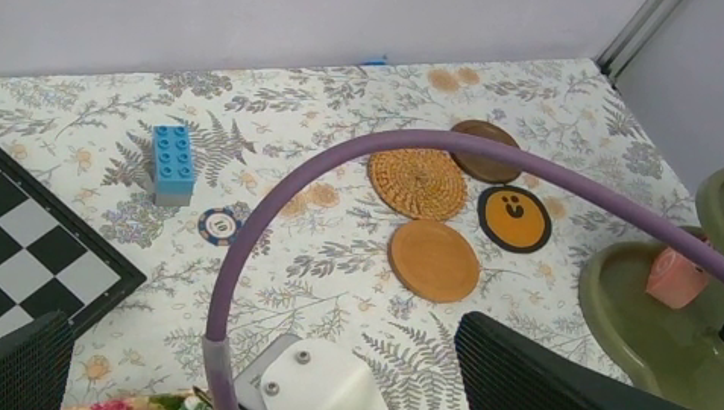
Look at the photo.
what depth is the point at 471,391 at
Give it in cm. Roughly 14.2 cm.
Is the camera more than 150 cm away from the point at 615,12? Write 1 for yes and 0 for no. 0
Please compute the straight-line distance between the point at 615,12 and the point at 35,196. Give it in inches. Roughly 29.4 in.
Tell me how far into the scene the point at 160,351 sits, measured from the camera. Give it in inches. Roughly 19.4 in.
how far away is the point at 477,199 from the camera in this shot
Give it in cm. Roughly 70.8 cm.
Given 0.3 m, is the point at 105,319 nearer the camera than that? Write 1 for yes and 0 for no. 0
